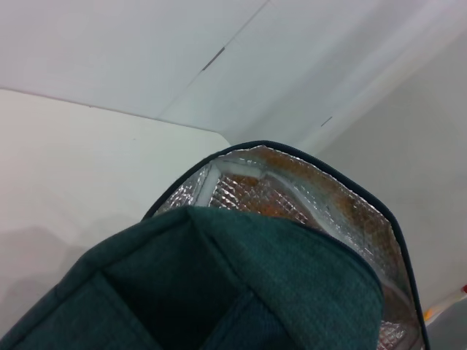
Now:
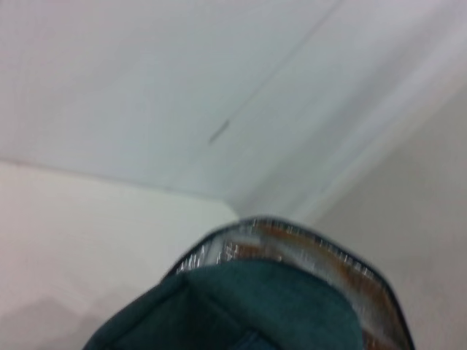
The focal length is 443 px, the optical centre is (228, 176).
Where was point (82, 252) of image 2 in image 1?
[59, 175]
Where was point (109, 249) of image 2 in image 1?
[90, 171]
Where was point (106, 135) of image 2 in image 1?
[83, 45]
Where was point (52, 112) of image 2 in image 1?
[16, 14]
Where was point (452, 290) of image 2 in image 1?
[448, 219]
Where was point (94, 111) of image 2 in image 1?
[66, 14]
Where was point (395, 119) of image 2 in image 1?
[406, 39]
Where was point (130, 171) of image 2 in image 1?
[114, 88]
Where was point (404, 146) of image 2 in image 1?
[413, 70]
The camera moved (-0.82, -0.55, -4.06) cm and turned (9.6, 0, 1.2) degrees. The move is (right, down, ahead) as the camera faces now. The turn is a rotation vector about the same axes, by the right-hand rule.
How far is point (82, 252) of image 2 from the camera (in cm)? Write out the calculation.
Same point in image 1: (59, 175)
Lens distortion: small
With the camera's turn undone = (59, 175) rotated by (-9.6, 0, -1.2) degrees = (57, 254)
Disparity in x = 57 - 82 = -25 px
Pixels from centre = 57 - 228 = -171 px
Depth = (focal length · move right - pixels from centre · move ahead) / disparity = (443 · (-0.82) - (-171) · (-4.06)) / (-25) = (-363.26 - 694.26) / (-25) = -1057.52 / (-25) = 42.3 cm
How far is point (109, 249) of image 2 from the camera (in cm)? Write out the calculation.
Same point in image 1: (90, 171)
Lens distortion: small
With the camera's turn undone = (90, 171) rotated by (-9.6, 0, -1.2) degrees = (89, 249)
Disparity in x = 89 - 109 = -20 px
Pixels from centre = 89 - 228 = -139 px
Depth = (focal length · move right - pixels from centre · move ahead) / disparity = (443 · (-0.82) - (-139) · (-4.06)) / (-20) = (-363.26 - 564.34) / (-20) = -927.6 / (-20) = 46.4 cm
